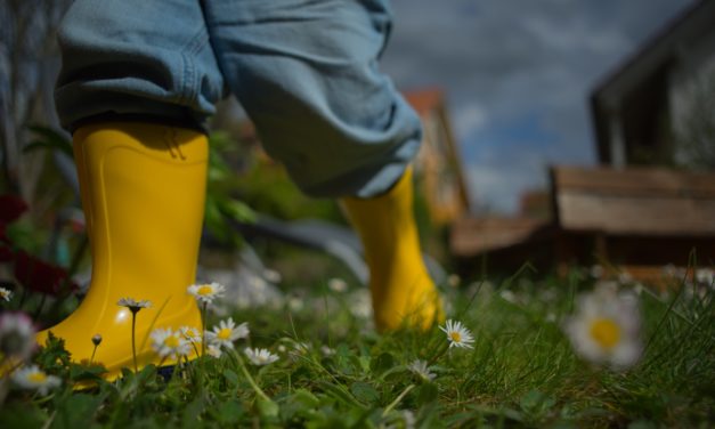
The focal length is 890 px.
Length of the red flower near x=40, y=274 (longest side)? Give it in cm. About 6.6 cm, I think.
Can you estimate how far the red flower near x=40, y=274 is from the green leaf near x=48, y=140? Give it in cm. Roughly 24.7 cm.
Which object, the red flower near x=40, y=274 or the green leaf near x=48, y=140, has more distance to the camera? The farther one is the green leaf.
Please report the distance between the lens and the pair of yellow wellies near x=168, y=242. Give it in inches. Approximately 31.9 in.
